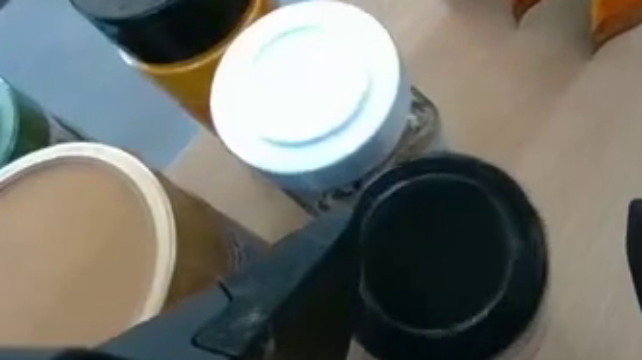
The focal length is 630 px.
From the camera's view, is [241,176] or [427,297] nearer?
[427,297]

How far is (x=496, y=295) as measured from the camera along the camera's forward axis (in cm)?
11.8

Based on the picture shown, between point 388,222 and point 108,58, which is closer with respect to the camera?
point 388,222

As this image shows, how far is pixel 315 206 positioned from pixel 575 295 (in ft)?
0.349

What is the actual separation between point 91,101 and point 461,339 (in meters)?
1.532

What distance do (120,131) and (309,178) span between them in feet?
4.651

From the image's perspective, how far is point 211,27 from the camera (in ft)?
0.565

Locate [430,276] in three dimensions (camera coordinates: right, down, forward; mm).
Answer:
(22, 19, 123)

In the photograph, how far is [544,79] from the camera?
0.237 meters

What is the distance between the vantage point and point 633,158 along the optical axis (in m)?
0.216

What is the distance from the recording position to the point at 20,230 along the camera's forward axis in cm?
14.6

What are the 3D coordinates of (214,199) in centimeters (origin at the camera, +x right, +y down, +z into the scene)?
(-4.1, 0.7, 26.1)

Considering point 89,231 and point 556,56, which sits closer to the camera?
point 89,231

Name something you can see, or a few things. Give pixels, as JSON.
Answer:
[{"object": "black-lidded jar", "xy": [448, 258]}]

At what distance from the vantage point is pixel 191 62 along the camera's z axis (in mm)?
178

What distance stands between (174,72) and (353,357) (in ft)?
0.377

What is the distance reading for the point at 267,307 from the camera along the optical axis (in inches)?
2.77

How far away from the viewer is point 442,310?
0.120 metres
